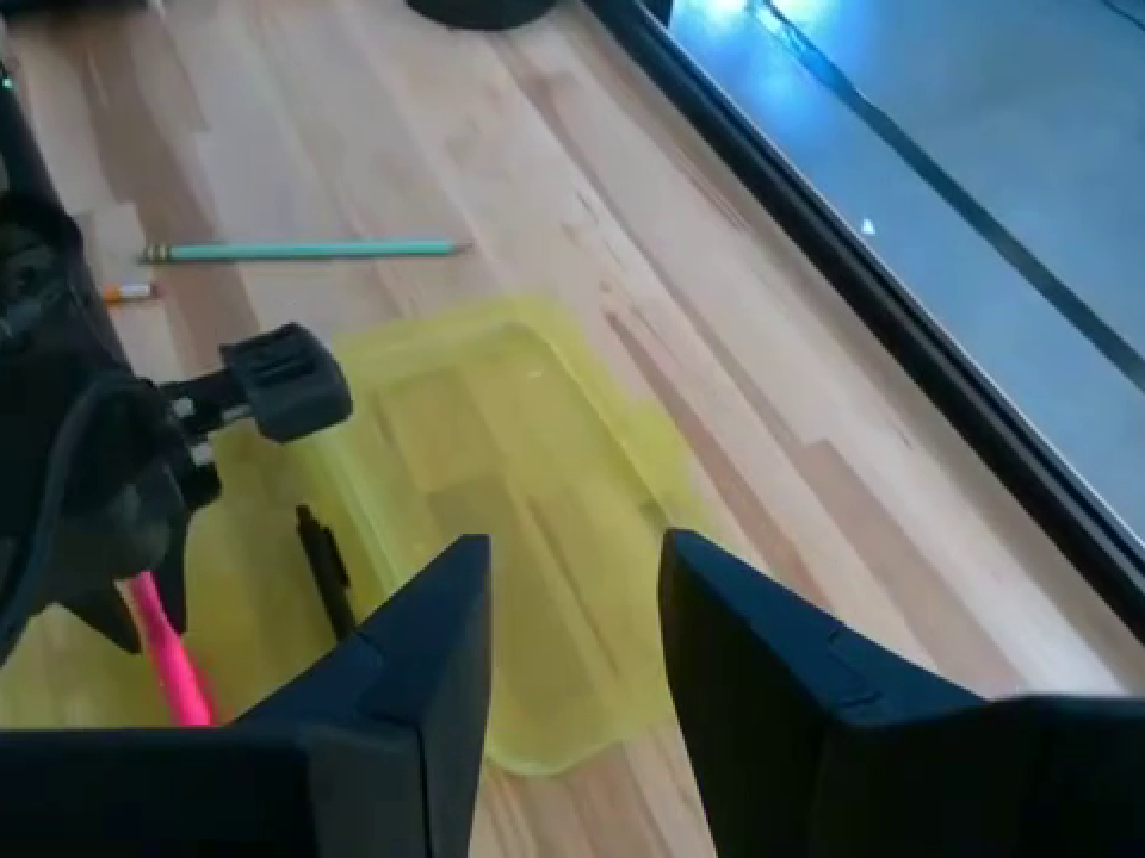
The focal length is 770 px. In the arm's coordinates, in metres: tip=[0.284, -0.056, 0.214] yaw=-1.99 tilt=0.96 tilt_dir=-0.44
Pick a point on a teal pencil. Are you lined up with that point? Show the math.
Teal pencil: pixel (289, 249)
Spot straight below the gripper: (512, 806)
Offset right in the picture ~ -0.123 m
Offset up in the picture ~ 0.283 m
Picture right, in the arm's axes = (cos(yaw), sin(yaw)) = (cos(-1.99), sin(-1.99)) = (-0.407, -0.913)
Picture up, in the arm's axes = (-sin(yaw), cos(yaw)) = (0.913, -0.407)
Move = offset right * picture right + offset up * picture up = -0.123 * (-0.407, -0.913) + 0.283 * (0.913, -0.407) = (0.308, -0.003) m
New position = tip + move = (0.284, -0.056) + (0.308, -0.003) = (0.592, -0.059) m
Distance to move = sqrt(0.308**2 + (-0.003)**2) = 0.308 m
Lined up (within 0.02 m)? 0.308 >= 0.02, so no
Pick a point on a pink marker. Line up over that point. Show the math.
Pink marker: pixel (180, 678)
Spot straight below the gripper: (512, 806)
Offset right in the picture ~ -0.128 m
Offset up in the picture ~ 0.041 m
Picture right, in the arm's axes = (cos(yaw), sin(yaw)) = (cos(-1.99), sin(-1.99)) = (-0.407, -0.913)
Picture up, in the arm's axes = (-sin(yaw), cos(yaw)) = (0.913, -0.407)
Move = offset right * picture right + offset up * picture up = -0.128 * (-0.407, -0.913) + 0.041 * (0.913, -0.407) = (0.090, 0.100) m
New position = tip + move = (0.284, -0.056) + (0.090, 0.100) = (0.374, 0.044) m
Distance to move = sqrt(0.090**2 + 0.100**2) = 0.135 m
Lined up to begin with (within 0.02 m)? 0.135 >= 0.02, so no
